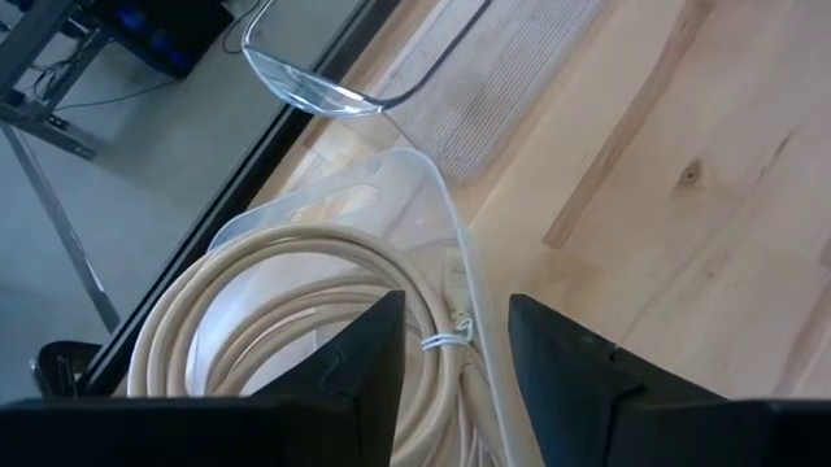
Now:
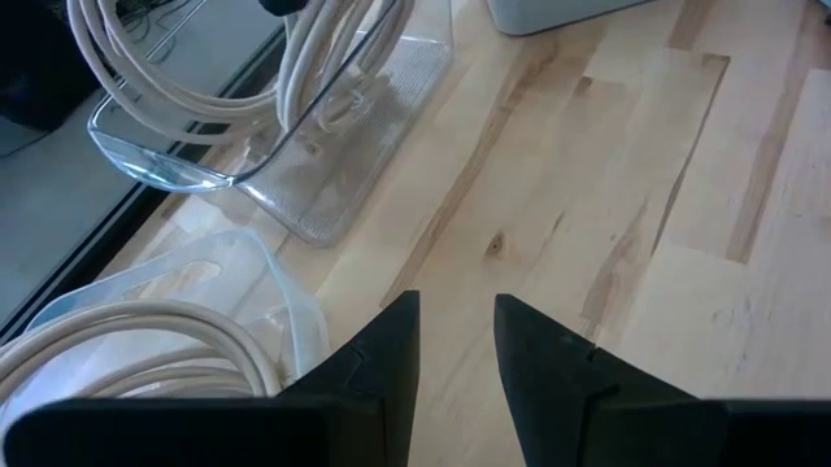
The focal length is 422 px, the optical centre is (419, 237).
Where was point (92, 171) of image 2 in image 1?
[220, 113]
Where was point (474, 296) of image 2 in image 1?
[661, 235]
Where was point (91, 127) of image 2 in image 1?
[248, 48]
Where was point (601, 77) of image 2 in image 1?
out of view
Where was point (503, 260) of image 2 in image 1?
[703, 190]
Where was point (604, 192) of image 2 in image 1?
out of view
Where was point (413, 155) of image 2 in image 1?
[578, 70]
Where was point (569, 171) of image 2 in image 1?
[801, 81]
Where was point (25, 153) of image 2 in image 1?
[167, 98]
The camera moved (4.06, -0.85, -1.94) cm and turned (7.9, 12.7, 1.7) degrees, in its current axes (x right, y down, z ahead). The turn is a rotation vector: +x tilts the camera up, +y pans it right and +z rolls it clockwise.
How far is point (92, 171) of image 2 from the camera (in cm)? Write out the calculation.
Same point in image 1: (220, 113)
Lens distortion: small
Corrected for the turn = (220, 113) rotated by (-7.9, -12.7, -1.7) degrees = (96, 169)
Shift in x = 96 − 92 = 4 px, too small to triangulate
Depth by eye ≈ 178.2 cm
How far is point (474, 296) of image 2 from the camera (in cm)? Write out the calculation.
Same point in image 1: (661, 235)
Lens distortion: small
Corrected for the turn = (661, 235) rotated by (-7.9, -12.7, -1.7) degrees = (551, 286)
Shift in x = 551 − 474 = 77 px
Pixels from centre = 551 − 419 = 132 px
Depth = (focal length × move right − pixels from centre × move ahead) / shift = (422 × 4.06 − 132 × (-1.94)) / 77 = (1713.32 − (-256.08)) / 77 = 1969.4 / 77 = 25.6 cm
